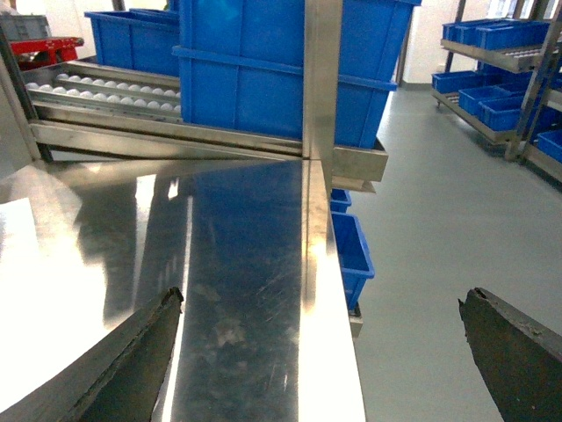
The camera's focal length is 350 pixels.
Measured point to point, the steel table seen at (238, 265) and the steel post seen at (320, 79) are 15.9 in apart.
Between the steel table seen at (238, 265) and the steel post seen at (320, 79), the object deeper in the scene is the steel post.
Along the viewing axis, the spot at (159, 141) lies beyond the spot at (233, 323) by 15.3 in.
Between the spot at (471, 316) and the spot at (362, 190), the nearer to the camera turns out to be the spot at (471, 316).
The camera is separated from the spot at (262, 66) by 28.4 in.
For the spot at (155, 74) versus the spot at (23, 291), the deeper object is the spot at (155, 74).
